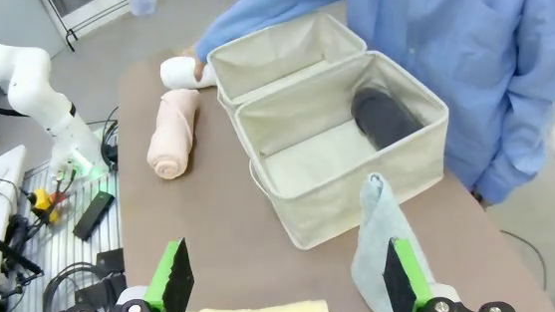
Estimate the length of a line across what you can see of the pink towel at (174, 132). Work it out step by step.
True size ≈ 7.4 cm
Edge pixels: (157, 128), (192, 137)
Apparent size = √((192 − 157)² + (137 − 128)²) = 36 px
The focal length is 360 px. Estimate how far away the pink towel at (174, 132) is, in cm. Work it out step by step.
Depth = focal length × true size ÷ apparent size = 360 × 7.4 ÷ 36 = 74.0 cm
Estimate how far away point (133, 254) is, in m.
0.614
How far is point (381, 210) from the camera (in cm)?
35.9
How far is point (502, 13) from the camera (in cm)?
41.8
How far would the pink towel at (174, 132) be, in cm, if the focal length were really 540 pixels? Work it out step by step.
Depth = focal length × true size ÷ apparent size = 540 × 7.4 ÷ 36 = 111.0 cm
